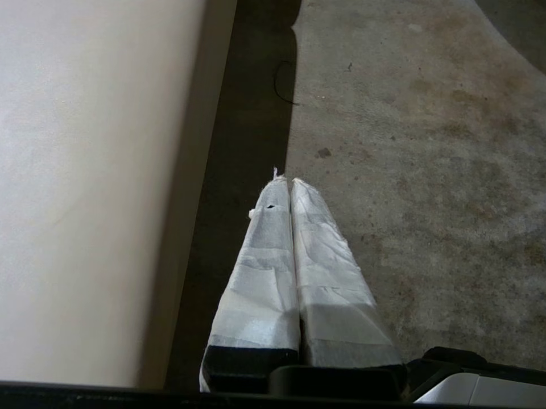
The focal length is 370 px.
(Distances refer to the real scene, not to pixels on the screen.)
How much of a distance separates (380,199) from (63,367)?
1.962 feet

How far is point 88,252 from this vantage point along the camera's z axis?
0.204 metres

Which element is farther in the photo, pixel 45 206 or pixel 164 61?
pixel 164 61

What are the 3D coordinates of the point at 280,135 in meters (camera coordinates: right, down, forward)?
(0.013, -0.129, 0.700)

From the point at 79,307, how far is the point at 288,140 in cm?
54.9

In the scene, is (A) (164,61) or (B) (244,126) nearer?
(A) (164,61)

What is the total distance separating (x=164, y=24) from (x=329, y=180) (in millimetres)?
486

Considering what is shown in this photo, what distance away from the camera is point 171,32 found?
0.803ft

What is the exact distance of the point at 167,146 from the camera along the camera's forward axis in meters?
0.233

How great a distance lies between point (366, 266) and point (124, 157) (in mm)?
527

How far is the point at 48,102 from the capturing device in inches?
8.49

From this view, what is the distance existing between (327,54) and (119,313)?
2.242 feet

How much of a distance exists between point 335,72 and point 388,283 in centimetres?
41.8

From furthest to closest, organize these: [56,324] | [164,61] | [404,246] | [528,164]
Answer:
1. [528,164]
2. [404,246]
3. [164,61]
4. [56,324]

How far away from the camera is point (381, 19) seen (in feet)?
2.574

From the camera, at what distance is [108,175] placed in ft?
0.704

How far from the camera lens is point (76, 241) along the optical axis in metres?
0.204

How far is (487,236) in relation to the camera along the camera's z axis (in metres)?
0.696

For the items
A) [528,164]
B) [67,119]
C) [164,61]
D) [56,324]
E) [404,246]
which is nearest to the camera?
[56,324]

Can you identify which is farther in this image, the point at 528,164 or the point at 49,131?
the point at 528,164

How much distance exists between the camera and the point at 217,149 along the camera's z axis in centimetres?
68.1

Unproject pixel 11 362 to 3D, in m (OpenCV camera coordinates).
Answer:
(-0.139, 0.084, 0.186)

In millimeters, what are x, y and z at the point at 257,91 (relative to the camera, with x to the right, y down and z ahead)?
(-30, -217, 716)
